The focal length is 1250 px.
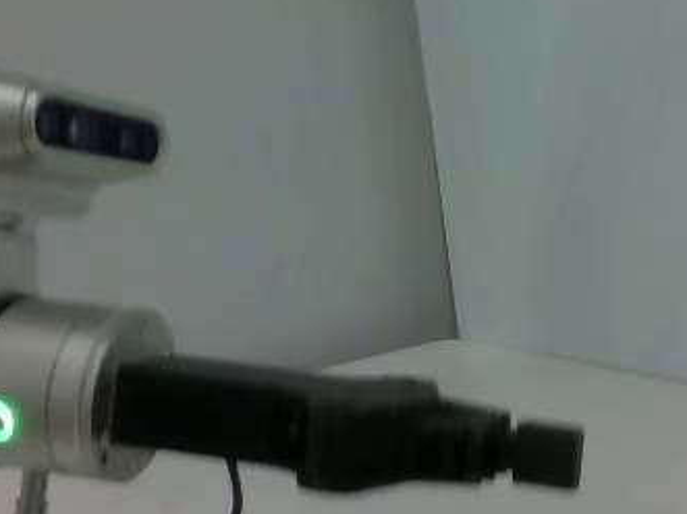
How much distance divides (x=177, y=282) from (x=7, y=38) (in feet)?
0.645

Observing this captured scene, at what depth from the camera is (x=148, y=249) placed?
0.851 m

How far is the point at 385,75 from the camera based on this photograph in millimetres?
925

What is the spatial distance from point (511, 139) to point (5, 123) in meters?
0.493

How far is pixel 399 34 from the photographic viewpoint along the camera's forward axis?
0.927 metres

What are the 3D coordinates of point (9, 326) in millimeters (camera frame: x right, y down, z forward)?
(-102, 21, 394)

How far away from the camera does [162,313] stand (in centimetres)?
86.4

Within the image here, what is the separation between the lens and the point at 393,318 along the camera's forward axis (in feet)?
3.140

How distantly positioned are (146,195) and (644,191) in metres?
0.330

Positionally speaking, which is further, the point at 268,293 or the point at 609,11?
the point at 268,293

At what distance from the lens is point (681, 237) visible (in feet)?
2.307

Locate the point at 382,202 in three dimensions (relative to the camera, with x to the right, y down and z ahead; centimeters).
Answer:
(2.9, -4.1, 93.9)

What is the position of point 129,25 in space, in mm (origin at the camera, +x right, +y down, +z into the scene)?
(-140, -152, 825)

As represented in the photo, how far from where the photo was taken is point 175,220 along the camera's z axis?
0.858m

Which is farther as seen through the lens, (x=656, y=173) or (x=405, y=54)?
(x=405, y=54)

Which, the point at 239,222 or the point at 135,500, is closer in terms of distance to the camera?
the point at 135,500

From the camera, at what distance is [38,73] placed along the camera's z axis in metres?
0.798

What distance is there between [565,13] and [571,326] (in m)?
0.202

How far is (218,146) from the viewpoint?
0.867 m

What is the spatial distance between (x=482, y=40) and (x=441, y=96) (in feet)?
0.233

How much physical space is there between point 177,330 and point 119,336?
483mm
